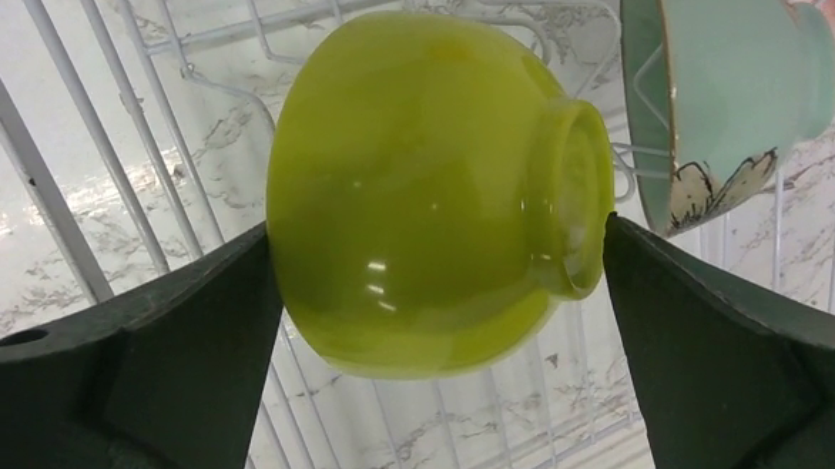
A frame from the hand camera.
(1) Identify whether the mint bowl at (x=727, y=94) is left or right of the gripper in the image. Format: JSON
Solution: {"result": "right"}
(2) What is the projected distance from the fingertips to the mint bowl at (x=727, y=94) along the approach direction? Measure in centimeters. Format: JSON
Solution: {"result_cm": 4.6}
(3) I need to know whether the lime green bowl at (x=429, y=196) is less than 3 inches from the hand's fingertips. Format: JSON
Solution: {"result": true}
